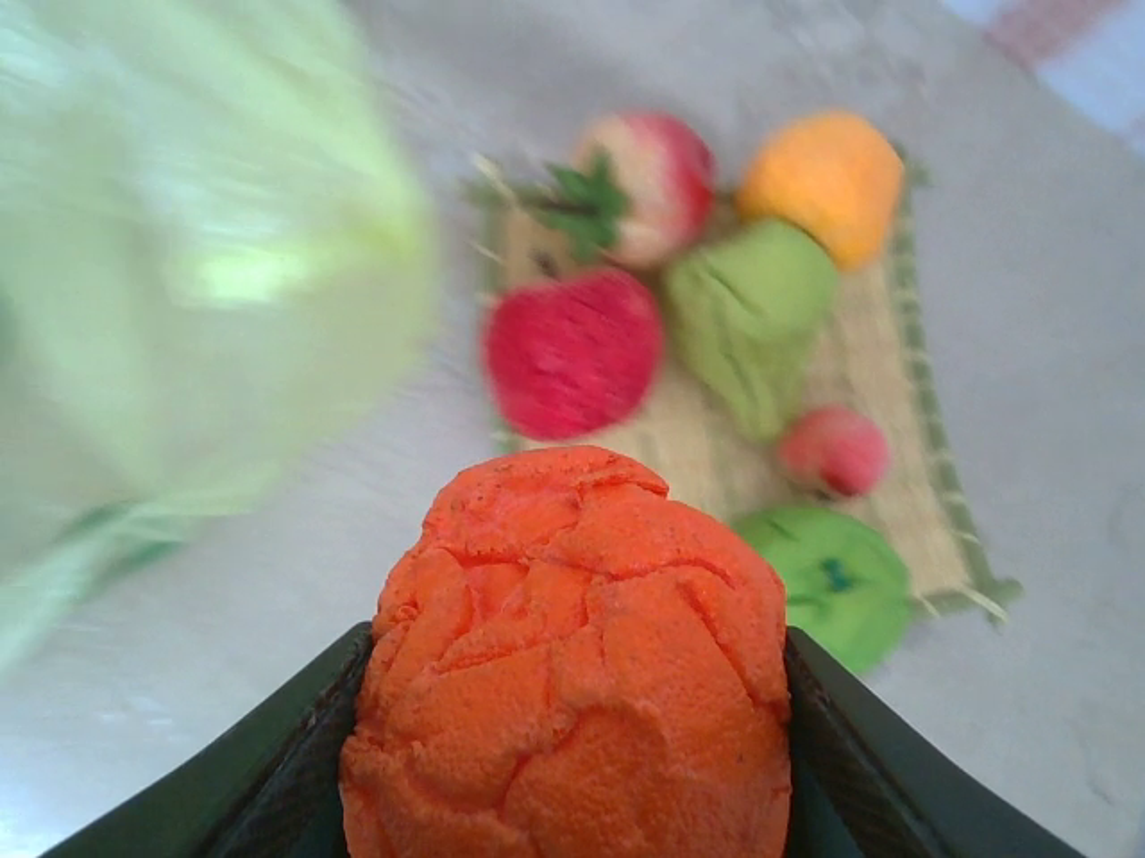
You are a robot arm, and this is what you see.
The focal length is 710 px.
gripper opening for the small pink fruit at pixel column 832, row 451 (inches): 1.7
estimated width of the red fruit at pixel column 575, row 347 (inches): 2.4
